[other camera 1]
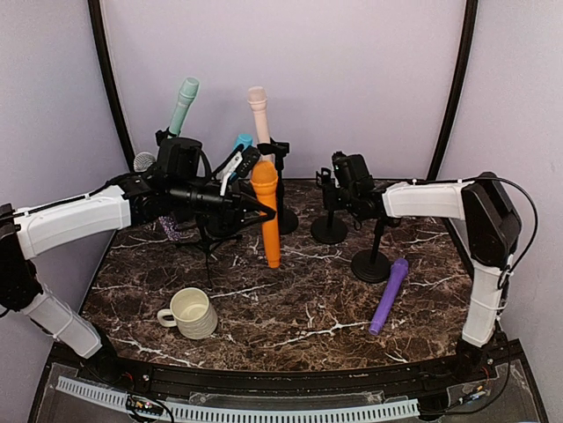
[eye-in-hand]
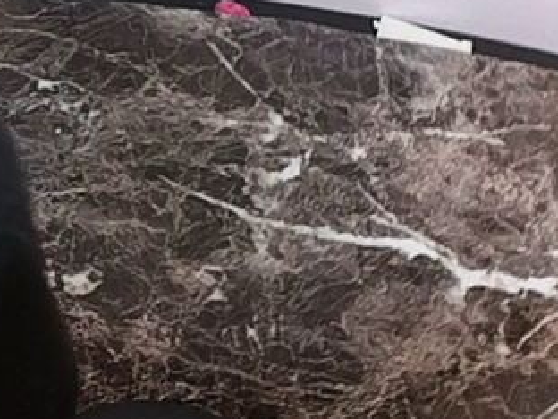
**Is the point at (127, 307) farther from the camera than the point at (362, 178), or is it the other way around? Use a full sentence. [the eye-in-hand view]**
Comparing how far the point at (127, 307) and the point at (362, 178) are from the camera, the farther is the point at (362, 178).

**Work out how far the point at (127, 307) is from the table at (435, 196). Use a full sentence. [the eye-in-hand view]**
The actual distance between the point at (127, 307) and the table at (435, 196) is close to 6.1 inches.

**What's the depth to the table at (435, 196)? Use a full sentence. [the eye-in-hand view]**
Along the camera's viewing axis, the table at (435, 196) is 11.6 inches out.

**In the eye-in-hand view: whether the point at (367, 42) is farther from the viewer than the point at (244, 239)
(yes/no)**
Yes

